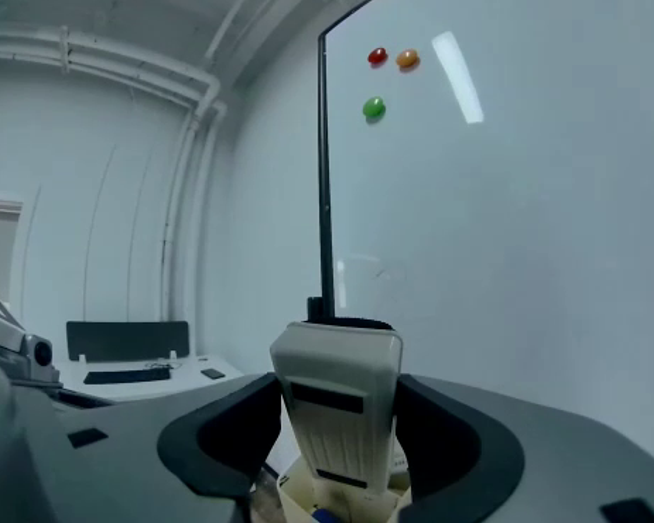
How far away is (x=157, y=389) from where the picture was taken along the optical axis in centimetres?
76.3

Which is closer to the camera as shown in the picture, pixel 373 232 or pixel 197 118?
pixel 373 232

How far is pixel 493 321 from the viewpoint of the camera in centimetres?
13.1

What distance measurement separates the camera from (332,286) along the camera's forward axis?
0.256 m

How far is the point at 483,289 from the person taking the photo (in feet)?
0.457

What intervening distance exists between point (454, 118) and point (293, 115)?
128.3cm

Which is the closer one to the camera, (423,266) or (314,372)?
(314,372)

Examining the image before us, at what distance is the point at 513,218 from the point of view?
12.7 cm

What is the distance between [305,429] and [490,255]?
6.63 inches

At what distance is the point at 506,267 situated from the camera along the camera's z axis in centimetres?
12.8

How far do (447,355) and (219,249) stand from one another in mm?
1796

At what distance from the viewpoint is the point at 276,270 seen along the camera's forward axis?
3.372 ft

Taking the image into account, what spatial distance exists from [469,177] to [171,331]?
1.683m

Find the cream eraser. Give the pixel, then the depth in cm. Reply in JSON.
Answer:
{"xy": [339, 395], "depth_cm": 7.1}

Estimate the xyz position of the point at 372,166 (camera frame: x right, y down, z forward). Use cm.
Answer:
(5.1, -11.0, 23.1)

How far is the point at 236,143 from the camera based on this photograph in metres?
1.850

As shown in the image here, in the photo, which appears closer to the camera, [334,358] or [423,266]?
[334,358]

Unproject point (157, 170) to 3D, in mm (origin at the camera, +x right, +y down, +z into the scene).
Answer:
(-1333, -720, 1389)

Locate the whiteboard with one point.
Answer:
(572,205)
